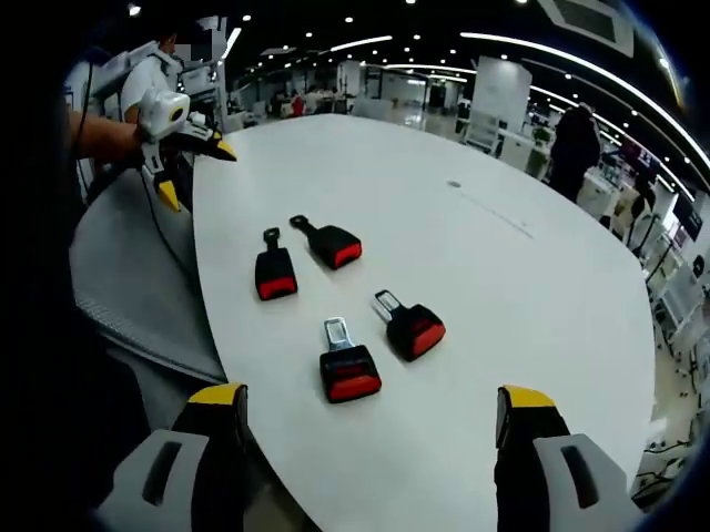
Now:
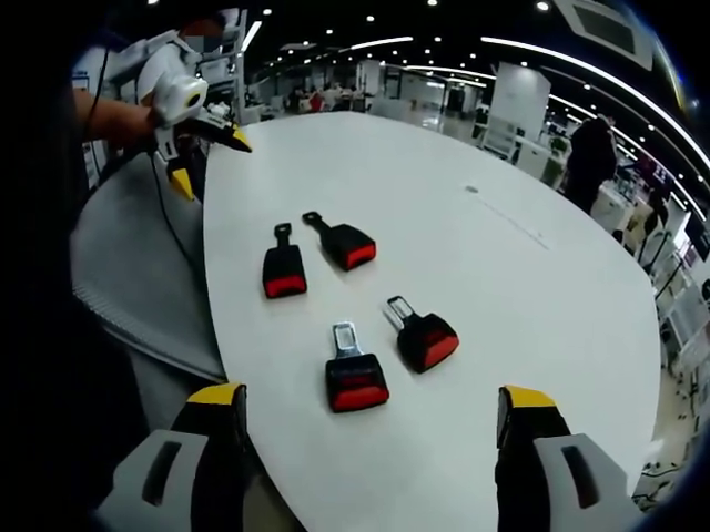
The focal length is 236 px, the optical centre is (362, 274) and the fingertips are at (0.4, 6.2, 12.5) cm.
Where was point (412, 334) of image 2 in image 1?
[400, 324]
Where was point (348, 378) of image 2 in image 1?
[342, 370]
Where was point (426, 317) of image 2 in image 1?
[412, 308]
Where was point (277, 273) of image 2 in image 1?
[269, 275]
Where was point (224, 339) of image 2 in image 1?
[221, 341]
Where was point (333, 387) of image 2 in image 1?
[328, 379]
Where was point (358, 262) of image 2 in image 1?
[346, 260]
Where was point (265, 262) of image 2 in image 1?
[257, 266]
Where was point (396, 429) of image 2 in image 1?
[391, 417]
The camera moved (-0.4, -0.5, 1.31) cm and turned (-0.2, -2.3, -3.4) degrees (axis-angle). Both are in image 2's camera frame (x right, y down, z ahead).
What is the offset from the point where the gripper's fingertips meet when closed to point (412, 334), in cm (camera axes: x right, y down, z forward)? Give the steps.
In image 1: (400, 324)
Lens distortion: small
Without the rotation = (400, 324) rotated by (0.2, 2.3, 3.4) degrees = (407, 326)
Parallax in y = 326 - 334 = -8 px, too small to triangulate
Depth ≈ 22.3 cm
Right of the camera ≈ 4.9 cm
Down from the camera ≈ 5.9 cm
Offset = (right, down, depth) - fingertips = (4.9, 5.9, 22.3) - (0.4, 6.2, 12.5) = (4.5, -0.3, 9.8) cm
Is that point where the fingertips would close? no
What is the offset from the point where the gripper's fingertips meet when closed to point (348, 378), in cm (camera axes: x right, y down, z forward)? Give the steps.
In image 1: (342, 370)
Lens distortion: too large to triangulate
Depth ≈ 18.5 cm
Right of the camera ≈ -1.2 cm
Down from the camera ≈ 8.8 cm
Offset = (right, down, depth) - fingertips = (-1.2, 8.8, 18.5) - (0.4, 6.2, 12.5) = (-1.6, 2.6, 6.0) cm
Is that point where the fingertips would close? no
